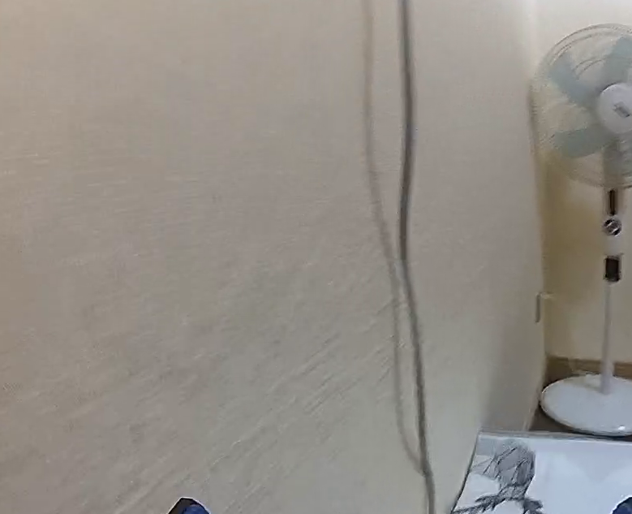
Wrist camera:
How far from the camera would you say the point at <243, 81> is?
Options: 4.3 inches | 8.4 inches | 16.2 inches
8.4 inches
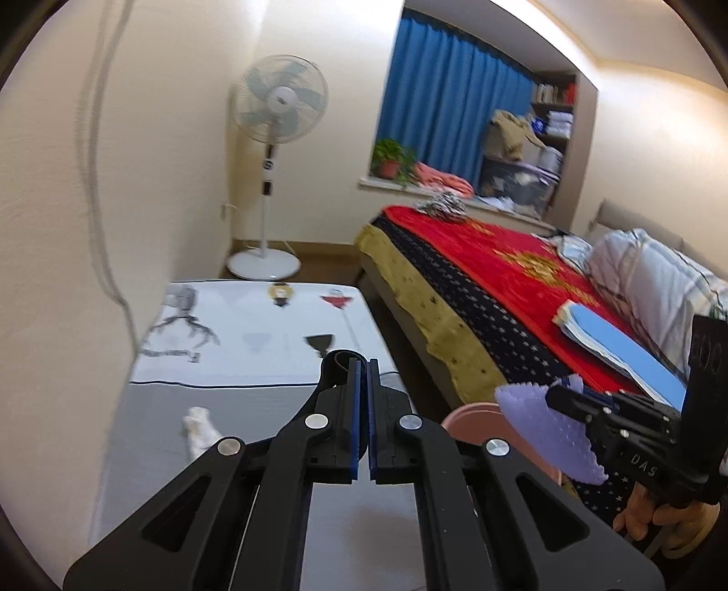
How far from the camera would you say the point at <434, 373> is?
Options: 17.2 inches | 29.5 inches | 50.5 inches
29.5 inches
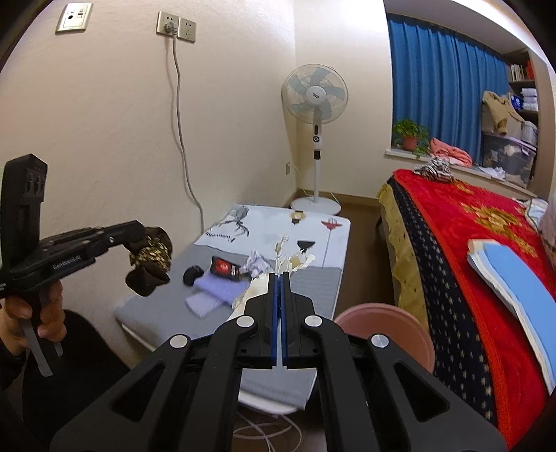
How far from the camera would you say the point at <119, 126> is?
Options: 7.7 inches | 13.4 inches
13.4 inches
